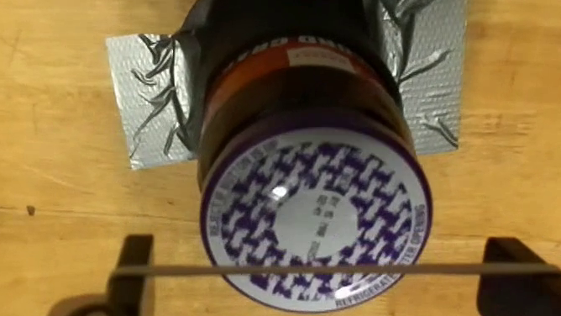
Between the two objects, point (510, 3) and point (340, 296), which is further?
point (510, 3)

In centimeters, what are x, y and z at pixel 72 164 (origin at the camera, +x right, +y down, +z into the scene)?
(-10.7, 0.3, 30.8)

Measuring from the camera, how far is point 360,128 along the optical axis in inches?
6.45

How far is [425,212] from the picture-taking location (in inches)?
6.91

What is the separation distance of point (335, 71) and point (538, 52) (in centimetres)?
14.6

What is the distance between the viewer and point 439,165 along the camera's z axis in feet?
1.04

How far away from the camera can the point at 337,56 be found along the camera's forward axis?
0.662ft

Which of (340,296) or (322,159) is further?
(340,296)

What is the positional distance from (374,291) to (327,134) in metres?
0.05

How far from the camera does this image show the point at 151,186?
31.6cm

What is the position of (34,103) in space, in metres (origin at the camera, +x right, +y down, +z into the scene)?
(-0.121, -0.027, 0.293)

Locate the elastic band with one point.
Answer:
(310, 271)

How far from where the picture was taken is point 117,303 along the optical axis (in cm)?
12.0

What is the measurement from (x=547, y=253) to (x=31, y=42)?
28.3 cm

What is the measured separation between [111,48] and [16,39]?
4.5 centimetres

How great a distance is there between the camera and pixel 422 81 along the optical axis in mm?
296

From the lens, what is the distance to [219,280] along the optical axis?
1.122 ft
